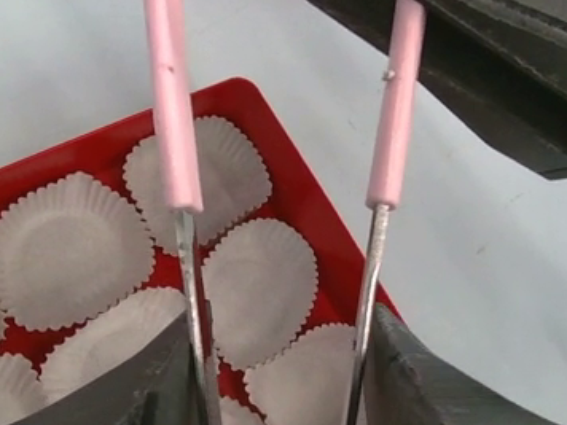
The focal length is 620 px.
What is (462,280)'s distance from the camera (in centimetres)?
42.1

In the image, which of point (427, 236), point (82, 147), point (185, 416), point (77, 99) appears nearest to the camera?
point (185, 416)

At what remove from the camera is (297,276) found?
35.4 centimetres

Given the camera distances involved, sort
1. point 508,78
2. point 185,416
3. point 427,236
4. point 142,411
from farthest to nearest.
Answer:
point 427,236
point 508,78
point 185,416
point 142,411

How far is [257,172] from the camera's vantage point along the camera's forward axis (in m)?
0.36

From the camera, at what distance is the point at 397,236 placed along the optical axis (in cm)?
41.4

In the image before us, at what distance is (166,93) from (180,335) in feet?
0.15

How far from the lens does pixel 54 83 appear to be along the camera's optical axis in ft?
1.19

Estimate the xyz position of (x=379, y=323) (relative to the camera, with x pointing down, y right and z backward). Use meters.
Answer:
(0.023, 0.020, -0.126)

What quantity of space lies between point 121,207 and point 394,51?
0.767 ft

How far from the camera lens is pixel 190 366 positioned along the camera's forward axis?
4.59 inches

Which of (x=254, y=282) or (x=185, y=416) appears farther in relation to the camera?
(x=254, y=282)

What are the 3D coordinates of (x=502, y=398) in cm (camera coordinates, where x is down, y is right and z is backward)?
(2.7, 3.2, -8.9)

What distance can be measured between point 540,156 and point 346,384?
0.22 meters

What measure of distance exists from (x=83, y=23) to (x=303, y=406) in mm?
261

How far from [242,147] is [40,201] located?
0.377ft

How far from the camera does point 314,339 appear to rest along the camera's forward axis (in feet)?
1.11

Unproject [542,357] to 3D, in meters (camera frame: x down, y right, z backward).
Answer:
(0.101, 0.180, -0.424)

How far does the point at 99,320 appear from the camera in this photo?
30.5 centimetres

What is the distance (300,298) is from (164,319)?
7.5cm

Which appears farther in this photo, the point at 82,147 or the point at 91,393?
the point at 82,147

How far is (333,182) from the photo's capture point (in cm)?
41.0
